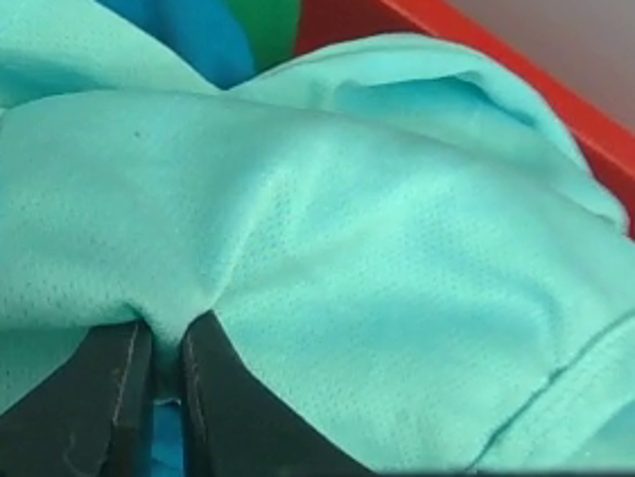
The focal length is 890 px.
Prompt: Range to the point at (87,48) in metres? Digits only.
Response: 0.152

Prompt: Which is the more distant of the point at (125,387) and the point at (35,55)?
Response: point at (35,55)

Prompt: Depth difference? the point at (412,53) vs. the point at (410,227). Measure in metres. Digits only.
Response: 0.043

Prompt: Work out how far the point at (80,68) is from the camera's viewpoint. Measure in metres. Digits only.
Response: 0.152

